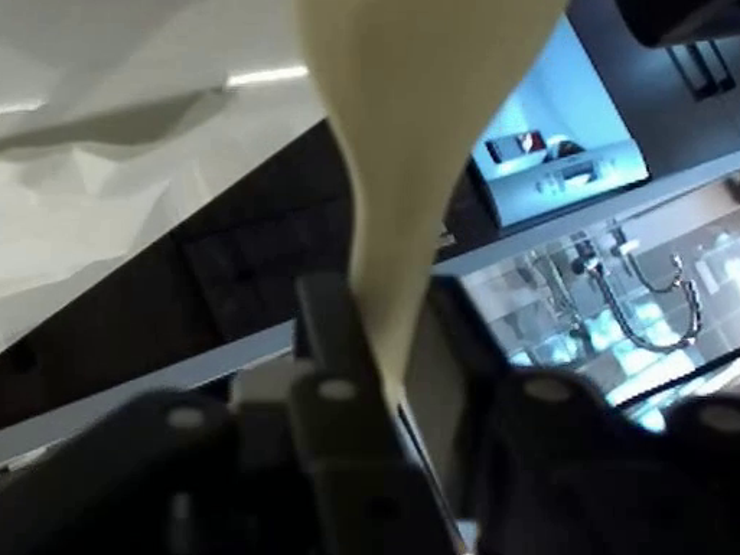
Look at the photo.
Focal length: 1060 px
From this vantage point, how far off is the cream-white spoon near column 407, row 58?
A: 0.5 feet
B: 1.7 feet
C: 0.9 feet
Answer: A
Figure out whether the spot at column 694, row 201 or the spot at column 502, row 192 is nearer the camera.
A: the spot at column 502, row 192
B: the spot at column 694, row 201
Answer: A
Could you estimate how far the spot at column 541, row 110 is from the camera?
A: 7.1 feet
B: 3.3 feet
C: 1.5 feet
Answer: A
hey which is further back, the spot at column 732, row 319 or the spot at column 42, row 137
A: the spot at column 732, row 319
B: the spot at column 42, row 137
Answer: A
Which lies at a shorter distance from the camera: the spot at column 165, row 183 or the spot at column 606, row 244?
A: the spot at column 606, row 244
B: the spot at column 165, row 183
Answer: B
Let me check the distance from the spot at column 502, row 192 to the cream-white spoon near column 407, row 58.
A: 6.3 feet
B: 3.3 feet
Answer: A
